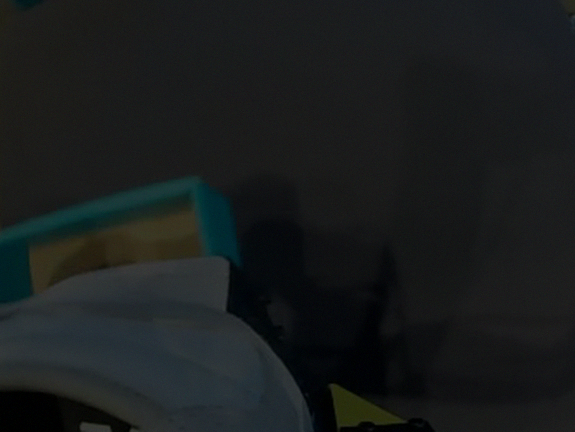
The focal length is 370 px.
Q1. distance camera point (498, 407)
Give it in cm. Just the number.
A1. 41.2

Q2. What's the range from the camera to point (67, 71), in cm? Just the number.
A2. 42.1

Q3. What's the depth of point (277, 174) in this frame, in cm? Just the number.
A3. 42.0

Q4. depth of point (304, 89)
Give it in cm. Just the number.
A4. 42.7

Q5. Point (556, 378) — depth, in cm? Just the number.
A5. 41.6

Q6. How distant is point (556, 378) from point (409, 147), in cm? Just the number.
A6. 43.3

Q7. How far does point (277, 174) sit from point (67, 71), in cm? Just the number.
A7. 33.8

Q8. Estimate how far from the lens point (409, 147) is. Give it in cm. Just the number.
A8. 42.7

